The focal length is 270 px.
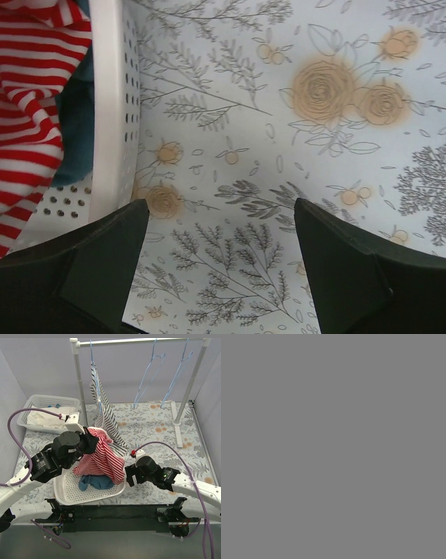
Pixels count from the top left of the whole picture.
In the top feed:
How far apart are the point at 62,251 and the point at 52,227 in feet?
0.601

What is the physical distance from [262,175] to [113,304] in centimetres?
12.9

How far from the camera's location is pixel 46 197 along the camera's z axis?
224mm

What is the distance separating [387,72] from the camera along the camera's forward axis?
18.0 centimetres

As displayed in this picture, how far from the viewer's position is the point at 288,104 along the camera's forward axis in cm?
19.1

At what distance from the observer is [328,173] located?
7.68 inches

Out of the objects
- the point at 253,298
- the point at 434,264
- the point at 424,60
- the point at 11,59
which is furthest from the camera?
the point at 253,298

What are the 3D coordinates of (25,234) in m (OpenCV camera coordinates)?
(-0.169, 0.056, 0.232)

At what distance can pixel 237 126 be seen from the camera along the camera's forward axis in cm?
19.7

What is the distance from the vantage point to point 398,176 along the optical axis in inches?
7.47

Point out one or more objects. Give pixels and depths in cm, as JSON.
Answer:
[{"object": "basket wall", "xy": [108, 104], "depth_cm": 14.4}]

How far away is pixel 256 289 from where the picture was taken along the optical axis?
0.215 metres

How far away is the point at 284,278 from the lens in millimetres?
211

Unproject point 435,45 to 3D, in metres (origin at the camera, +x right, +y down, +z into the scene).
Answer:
(0.137, -0.081, 0.175)

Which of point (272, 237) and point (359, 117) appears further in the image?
point (272, 237)

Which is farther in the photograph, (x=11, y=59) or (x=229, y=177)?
(x=229, y=177)

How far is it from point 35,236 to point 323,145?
0.245 m

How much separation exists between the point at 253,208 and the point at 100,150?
0.113 m
